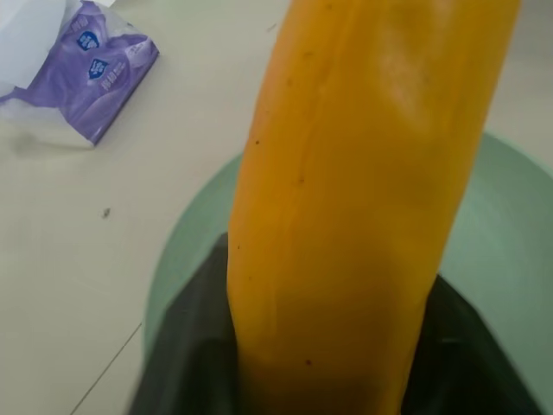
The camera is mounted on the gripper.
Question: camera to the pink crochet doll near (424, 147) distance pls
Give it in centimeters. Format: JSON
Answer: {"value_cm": null}

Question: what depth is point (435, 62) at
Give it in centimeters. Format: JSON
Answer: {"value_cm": 6.4}

